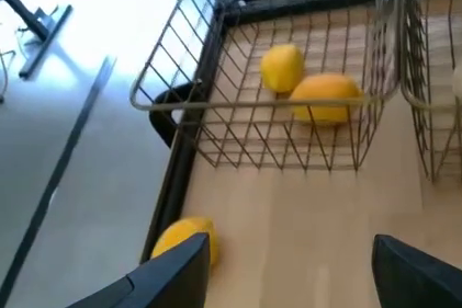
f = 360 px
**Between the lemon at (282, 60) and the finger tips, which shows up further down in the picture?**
The finger tips.

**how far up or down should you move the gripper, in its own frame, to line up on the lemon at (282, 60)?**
Up by 5.0 centimeters.

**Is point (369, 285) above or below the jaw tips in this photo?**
Below.

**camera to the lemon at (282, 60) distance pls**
40.1 centimeters.

